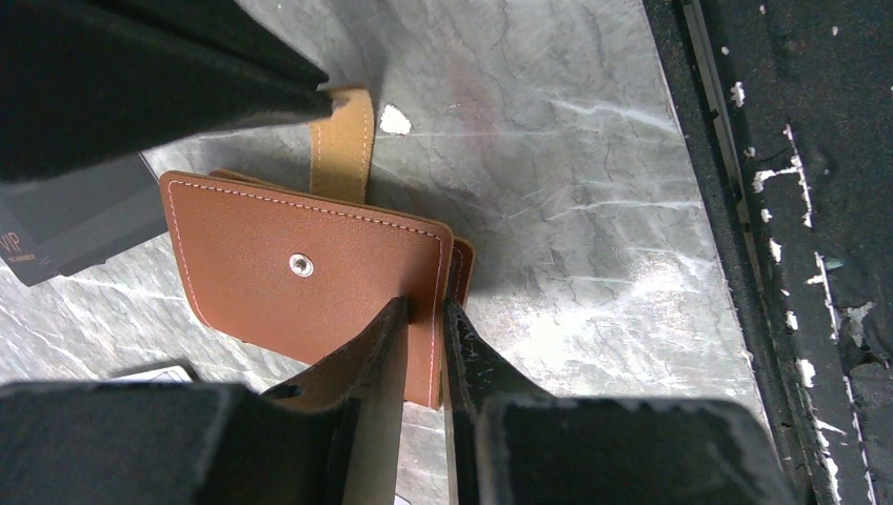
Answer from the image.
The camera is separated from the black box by 20.9 cm.
